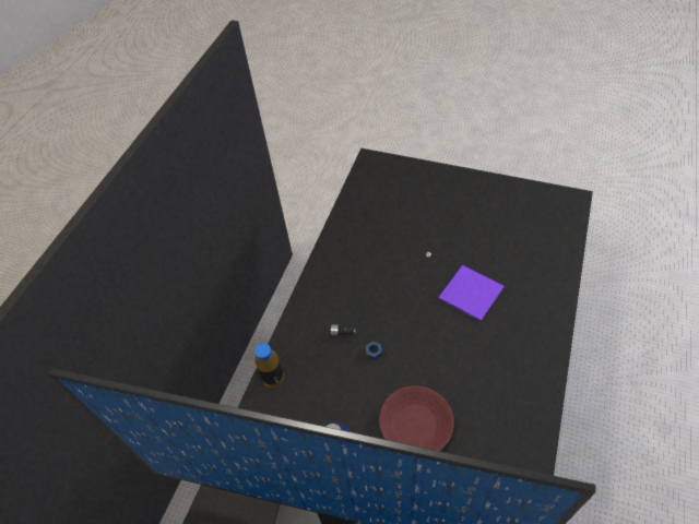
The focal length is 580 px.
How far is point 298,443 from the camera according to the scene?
658 mm

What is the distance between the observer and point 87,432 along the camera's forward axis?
122.4cm

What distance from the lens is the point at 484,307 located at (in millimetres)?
1268

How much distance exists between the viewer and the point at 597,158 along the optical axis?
7.782 ft

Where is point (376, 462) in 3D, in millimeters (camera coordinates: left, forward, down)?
(-30, 645, 221)

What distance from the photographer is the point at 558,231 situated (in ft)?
4.554

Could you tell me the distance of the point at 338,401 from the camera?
3.834 ft

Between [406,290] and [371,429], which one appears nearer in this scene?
[371,429]

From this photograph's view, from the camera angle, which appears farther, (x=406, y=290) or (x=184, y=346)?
(x=184, y=346)

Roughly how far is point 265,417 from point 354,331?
623 millimetres

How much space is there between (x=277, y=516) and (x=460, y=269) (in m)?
0.650

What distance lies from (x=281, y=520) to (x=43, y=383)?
0.496 meters

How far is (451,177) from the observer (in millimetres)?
1517

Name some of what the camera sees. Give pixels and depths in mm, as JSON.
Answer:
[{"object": "bottle", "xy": [269, 366], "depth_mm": 1127}, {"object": "plate", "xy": [417, 418], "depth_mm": 1132}, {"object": "tile", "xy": [471, 293], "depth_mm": 1292}]

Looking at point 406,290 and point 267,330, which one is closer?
point 406,290

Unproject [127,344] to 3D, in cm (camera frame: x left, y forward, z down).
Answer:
(48.9, 128.7, 18.2)

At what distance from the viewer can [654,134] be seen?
95.82 inches

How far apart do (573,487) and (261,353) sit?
2.195ft
